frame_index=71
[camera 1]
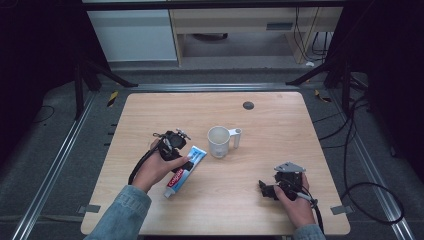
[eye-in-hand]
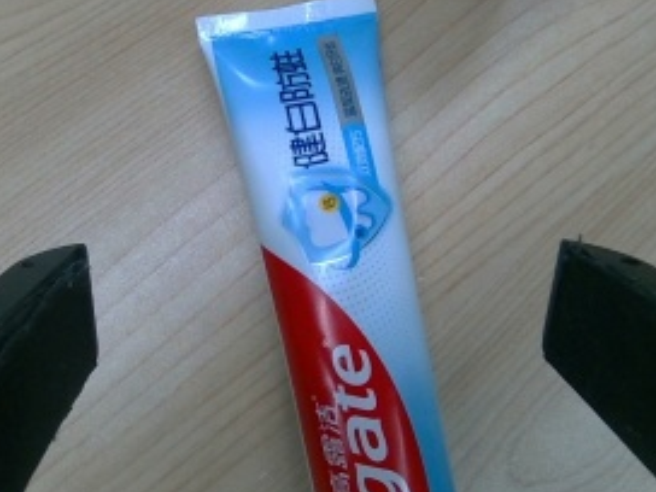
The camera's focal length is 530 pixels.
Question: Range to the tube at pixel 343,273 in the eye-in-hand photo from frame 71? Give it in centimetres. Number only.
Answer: 14

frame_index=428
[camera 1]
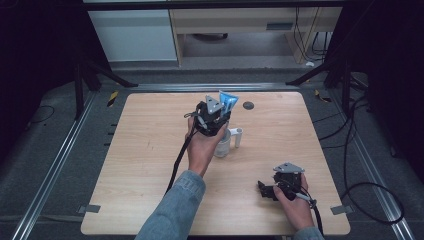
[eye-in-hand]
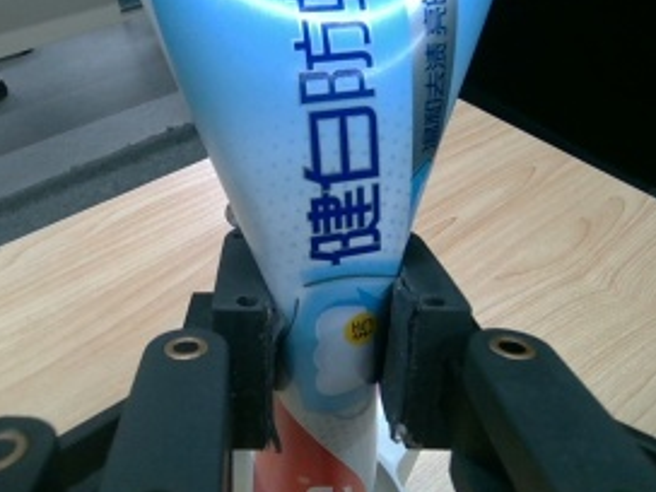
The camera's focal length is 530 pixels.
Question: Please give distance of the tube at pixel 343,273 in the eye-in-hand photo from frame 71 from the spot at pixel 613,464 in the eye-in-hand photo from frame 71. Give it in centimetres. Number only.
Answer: 11

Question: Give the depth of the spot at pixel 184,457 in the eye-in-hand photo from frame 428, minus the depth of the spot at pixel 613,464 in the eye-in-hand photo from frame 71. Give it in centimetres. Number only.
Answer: -12

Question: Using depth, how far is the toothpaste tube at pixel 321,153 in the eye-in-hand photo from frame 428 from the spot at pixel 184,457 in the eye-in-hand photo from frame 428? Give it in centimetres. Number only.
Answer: 4

